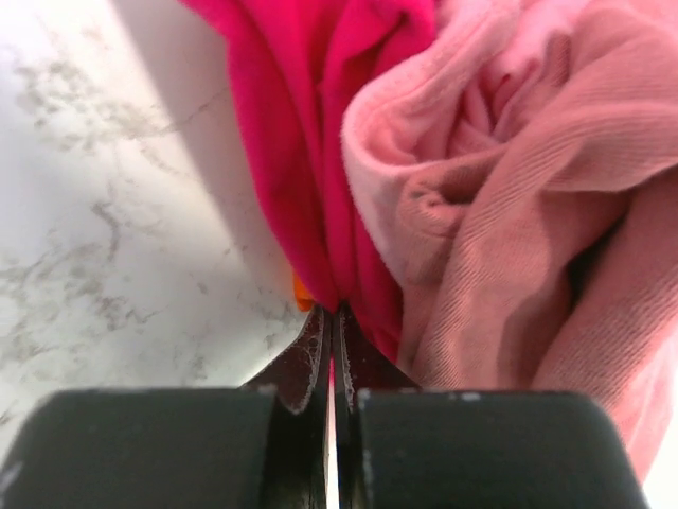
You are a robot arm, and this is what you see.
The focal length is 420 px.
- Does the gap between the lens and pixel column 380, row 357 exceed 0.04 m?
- Yes.
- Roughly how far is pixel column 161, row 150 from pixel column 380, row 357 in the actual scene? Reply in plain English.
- Roughly 0.075 m in a straight line.
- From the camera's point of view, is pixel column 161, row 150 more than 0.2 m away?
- No.
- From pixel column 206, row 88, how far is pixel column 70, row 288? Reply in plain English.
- Estimated: 0.061 m.
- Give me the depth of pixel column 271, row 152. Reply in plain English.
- Pixel column 271, row 152 sits about 0.110 m away.
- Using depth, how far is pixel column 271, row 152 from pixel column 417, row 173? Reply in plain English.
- I'd say 0.040 m.
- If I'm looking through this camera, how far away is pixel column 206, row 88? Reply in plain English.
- Depth: 0.112 m.
